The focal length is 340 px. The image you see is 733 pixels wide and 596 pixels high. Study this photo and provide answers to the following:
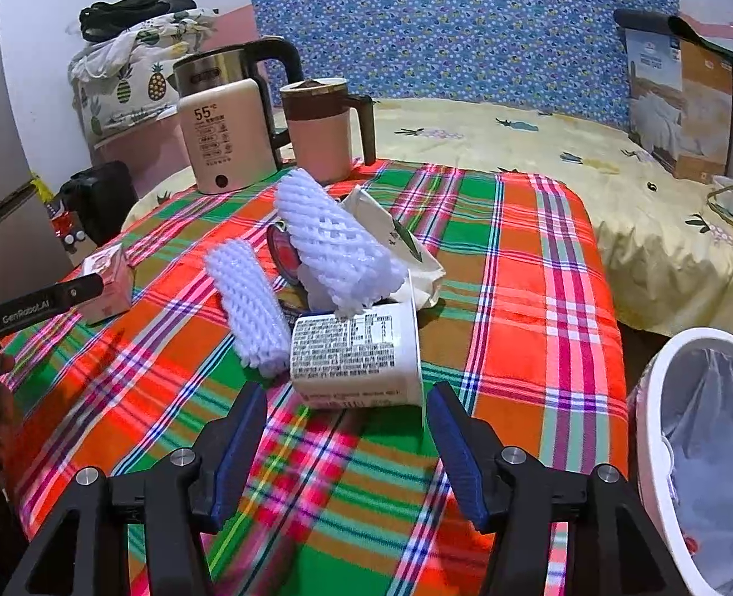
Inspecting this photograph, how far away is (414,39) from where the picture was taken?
109.4 cm

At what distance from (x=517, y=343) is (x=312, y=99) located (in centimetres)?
34.6

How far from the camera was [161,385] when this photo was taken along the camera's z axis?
195 millimetres

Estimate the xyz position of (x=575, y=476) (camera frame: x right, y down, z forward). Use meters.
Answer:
(0.056, 0.046, 0.069)

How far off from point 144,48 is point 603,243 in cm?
132.1

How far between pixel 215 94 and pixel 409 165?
29.3cm

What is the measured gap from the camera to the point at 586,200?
52.8 cm

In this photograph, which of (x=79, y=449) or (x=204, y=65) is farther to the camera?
(x=204, y=65)

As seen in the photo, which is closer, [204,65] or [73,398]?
[73,398]

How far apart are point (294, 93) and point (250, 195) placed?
0.486 feet

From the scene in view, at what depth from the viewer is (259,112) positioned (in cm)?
42.8

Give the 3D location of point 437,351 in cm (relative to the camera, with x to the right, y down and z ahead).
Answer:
(4.4, 3.2, 20.7)

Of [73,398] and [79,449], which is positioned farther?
[73,398]

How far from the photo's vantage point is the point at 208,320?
24.2 cm

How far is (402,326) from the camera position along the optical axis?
0.152 m

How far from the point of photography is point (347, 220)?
0.173m

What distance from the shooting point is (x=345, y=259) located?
0.524 feet

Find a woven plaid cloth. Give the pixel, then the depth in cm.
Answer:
(520,281), 25.0 cm
